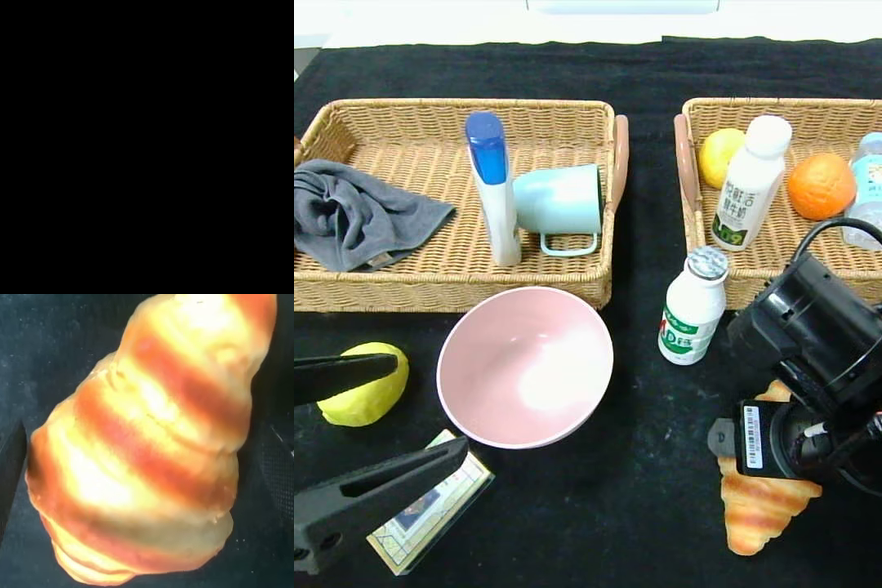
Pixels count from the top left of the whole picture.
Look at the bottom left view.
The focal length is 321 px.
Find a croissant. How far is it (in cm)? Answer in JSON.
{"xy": [149, 437], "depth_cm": 9.1}
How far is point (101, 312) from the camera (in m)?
0.112
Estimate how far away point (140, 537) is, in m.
0.100
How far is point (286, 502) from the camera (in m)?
0.105
